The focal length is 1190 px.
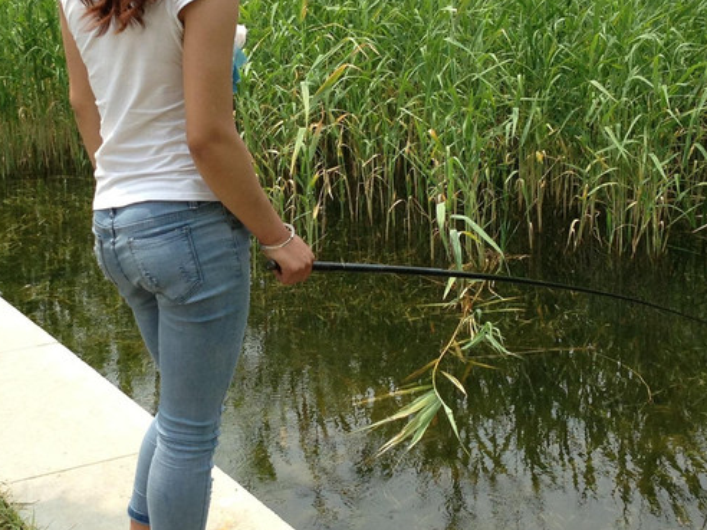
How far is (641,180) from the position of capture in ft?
15.2

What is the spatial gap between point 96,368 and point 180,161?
93.3 inches

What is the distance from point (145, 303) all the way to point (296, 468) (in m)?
1.49

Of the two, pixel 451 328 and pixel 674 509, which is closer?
pixel 674 509

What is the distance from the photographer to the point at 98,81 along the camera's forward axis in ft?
6.18

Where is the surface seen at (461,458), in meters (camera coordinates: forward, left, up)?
(3.43, -0.31, -0.55)

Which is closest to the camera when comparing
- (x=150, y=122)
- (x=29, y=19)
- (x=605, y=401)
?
(x=150, y=122)

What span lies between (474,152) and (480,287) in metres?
0.51

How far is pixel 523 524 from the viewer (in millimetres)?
3097

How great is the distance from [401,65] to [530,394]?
6.03ft

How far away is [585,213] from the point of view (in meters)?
4.79

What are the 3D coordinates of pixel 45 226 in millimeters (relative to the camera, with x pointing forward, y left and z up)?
(5601, 1470, 185)

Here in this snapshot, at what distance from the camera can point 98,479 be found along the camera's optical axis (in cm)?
280

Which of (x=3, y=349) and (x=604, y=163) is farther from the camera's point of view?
(x=604, y=163)

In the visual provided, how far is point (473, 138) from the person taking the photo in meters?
4.48

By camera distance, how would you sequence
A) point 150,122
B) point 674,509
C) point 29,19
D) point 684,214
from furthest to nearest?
point 29,19 > point 684,214 > point 674,509 > point 150,122

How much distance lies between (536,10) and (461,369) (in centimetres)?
167

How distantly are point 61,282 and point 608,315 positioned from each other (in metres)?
2.22

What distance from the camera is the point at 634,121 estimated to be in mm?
4539

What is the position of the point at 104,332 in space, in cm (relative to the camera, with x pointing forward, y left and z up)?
(439, 93, -25)

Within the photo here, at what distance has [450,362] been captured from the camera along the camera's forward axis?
401 centimetres

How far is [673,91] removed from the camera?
187 inches
